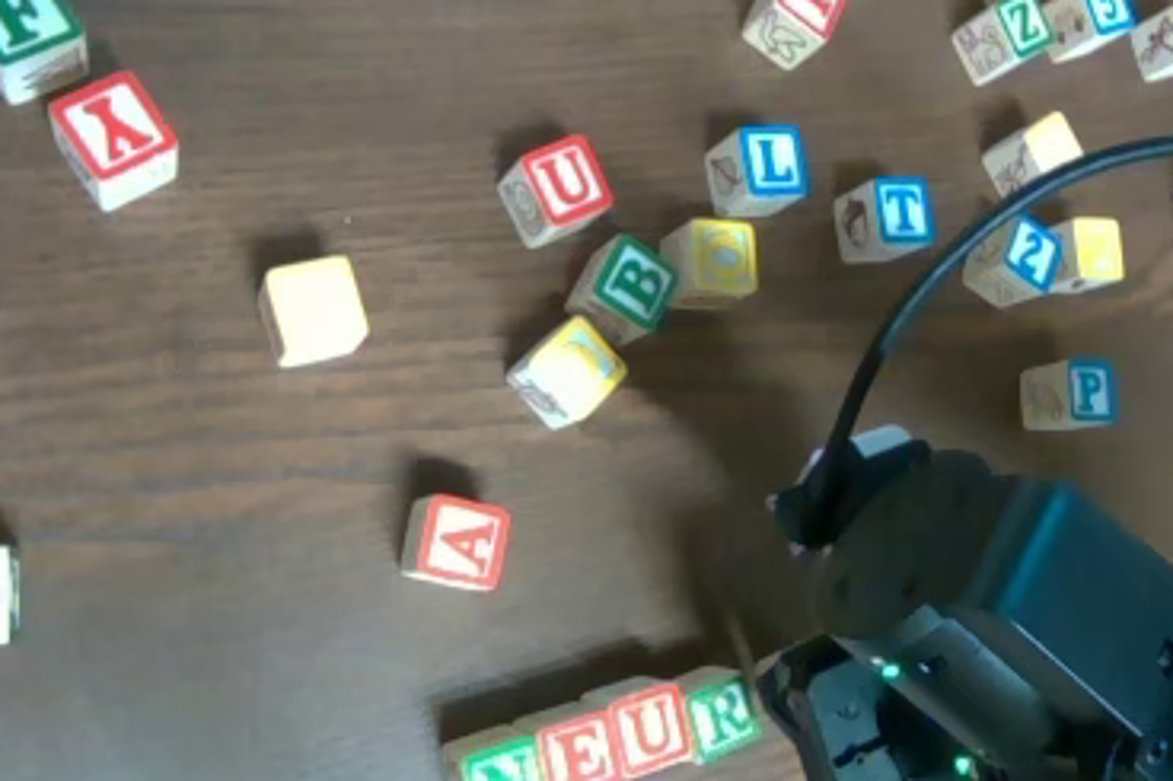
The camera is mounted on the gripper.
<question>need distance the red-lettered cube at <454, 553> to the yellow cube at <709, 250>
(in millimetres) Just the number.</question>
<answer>163</answer>
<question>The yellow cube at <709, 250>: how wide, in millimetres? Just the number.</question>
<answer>35</answer>
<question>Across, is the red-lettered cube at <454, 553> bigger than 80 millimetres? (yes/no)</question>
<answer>No.</answer>
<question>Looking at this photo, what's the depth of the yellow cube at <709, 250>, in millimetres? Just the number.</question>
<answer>422</answer>
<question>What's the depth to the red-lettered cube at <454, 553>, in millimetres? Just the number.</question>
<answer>374</answer>
